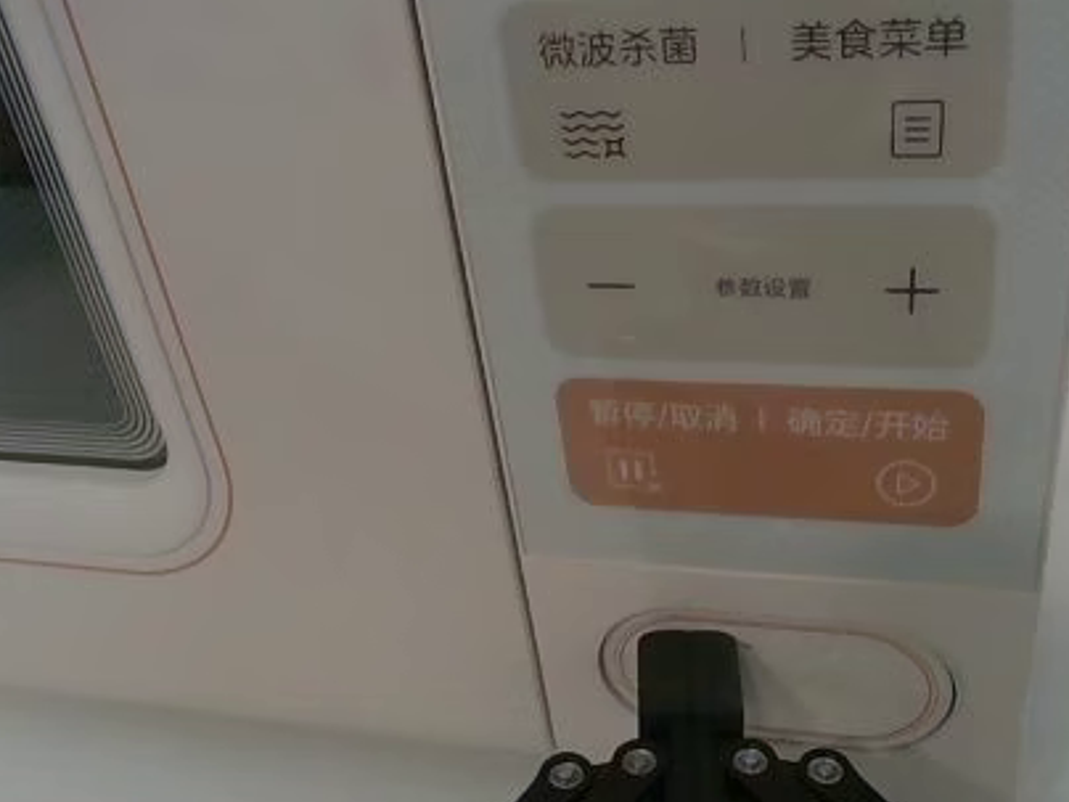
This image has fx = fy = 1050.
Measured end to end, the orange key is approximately 5.8 cm.
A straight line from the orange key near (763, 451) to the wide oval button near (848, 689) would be 4.8 cm long.
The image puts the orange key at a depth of 14.4 cm.
